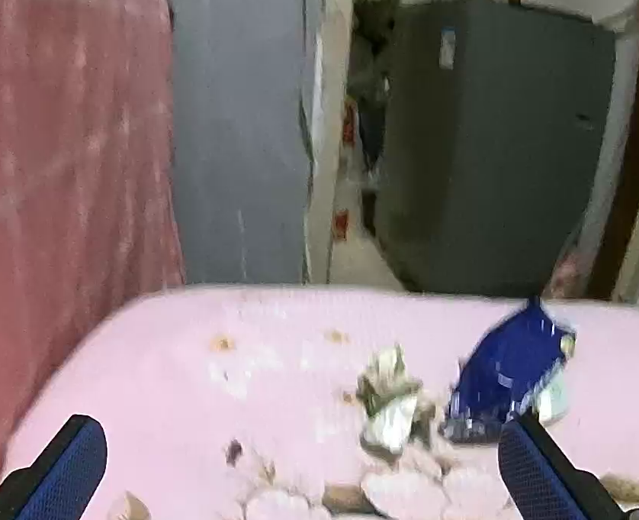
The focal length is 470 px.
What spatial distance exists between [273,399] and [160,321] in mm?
96

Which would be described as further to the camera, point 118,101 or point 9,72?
point 118,101

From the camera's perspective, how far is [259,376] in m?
0.236

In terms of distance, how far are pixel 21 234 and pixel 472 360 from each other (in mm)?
245

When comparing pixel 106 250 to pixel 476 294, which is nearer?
pixel 106 250

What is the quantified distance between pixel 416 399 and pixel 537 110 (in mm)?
1090

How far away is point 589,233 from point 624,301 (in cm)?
33.2

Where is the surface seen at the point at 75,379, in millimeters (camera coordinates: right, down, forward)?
(-130, 62, 220)

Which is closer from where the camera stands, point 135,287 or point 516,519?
point 516,519

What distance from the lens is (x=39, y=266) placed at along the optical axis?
0.778ft

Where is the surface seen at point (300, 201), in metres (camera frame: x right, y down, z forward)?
(-0.028, -0.088, 0.712)

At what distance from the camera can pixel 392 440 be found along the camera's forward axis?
194mm

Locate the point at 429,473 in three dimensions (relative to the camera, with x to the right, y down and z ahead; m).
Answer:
(0.051, 0.095, 0.192)

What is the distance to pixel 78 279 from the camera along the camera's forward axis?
301 millimetres

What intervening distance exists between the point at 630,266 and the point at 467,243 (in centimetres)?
44.5

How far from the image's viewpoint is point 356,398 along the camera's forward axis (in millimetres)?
235

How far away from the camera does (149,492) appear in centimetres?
15.9

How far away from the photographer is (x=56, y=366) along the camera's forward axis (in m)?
0.262

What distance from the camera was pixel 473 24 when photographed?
943 mm

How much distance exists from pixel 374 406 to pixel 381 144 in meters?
1.509

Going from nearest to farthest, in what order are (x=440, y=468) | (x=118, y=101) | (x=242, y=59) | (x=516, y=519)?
(x=516, y=519) → (x=440, y=468) → (x=118, y=101) → (x=242, y=59)

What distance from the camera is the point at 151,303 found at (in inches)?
11.72

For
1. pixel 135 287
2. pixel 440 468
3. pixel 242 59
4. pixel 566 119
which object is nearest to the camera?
pixel 440 468
